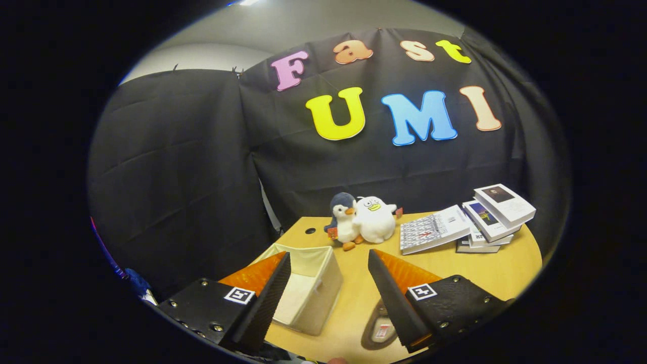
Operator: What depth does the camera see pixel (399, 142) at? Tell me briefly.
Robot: From the lens, pixel (399, 142) is about 730 millimetres away.
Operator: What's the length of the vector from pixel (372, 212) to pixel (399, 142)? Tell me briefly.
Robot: As the crow flies, pixel (372, 212) to pixel (399, 142) is 435 millimetres.
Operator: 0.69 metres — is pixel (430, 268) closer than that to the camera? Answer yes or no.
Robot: Yes.
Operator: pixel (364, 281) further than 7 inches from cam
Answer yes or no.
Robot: Yes.
